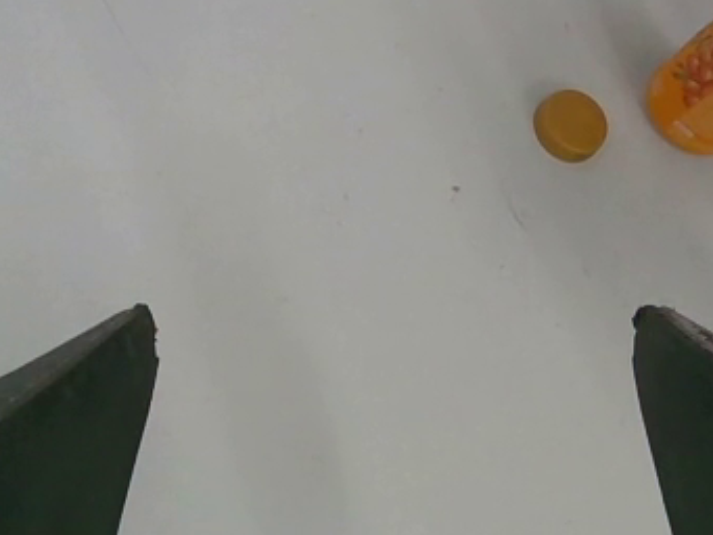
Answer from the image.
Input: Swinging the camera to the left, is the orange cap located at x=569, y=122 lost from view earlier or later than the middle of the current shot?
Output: earlier
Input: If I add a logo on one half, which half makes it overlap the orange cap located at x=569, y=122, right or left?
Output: right
